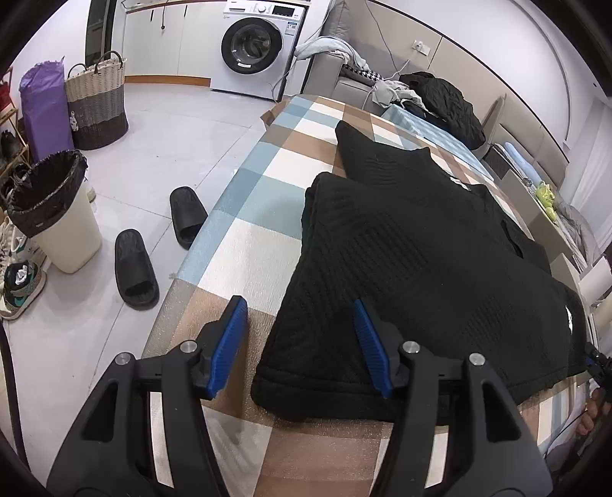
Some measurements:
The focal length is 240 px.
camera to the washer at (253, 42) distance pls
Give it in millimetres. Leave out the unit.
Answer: 1508
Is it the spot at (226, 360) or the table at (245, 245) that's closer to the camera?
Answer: spot at (226, 360)
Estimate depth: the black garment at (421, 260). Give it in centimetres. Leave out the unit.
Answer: 17.8
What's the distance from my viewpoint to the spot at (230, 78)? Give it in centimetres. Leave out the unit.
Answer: 177.4
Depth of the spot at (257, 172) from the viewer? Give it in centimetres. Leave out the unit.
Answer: 25.5
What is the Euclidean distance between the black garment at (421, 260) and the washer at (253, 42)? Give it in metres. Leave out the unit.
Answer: 2.280
